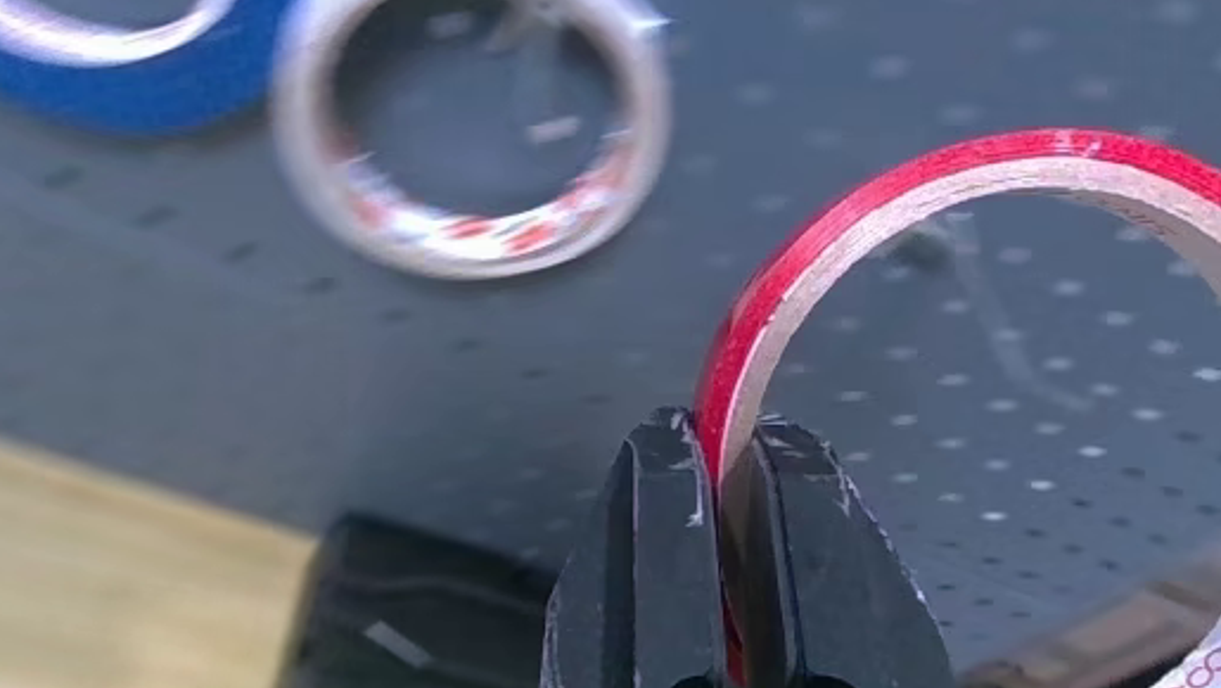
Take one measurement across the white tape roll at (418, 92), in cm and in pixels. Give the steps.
Real span ≈ 9.2 cm
Edges: (276, 92), (667, 92)
Apparent span = 667 − 276 = 391 px
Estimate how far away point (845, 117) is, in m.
0.248
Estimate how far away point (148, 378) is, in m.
0.317
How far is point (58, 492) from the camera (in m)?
0.352
